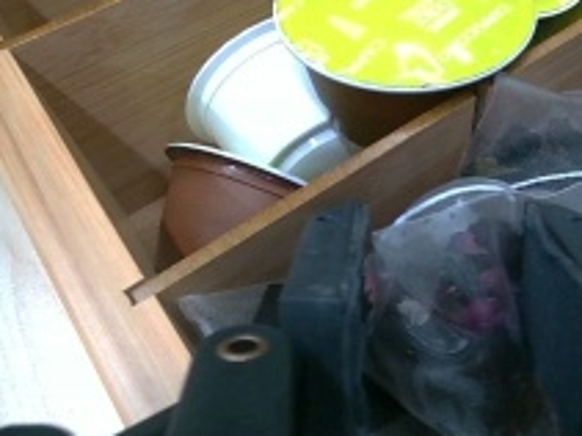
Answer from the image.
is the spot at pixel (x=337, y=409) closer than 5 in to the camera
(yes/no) yes
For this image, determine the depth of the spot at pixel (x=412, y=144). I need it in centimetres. 10.9 cm
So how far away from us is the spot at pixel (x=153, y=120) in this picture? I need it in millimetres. 164 mm
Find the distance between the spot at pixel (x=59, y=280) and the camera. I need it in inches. 4.0 in
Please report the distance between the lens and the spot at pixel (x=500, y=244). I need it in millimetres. 86 mm
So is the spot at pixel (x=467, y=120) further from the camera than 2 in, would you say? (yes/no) yes
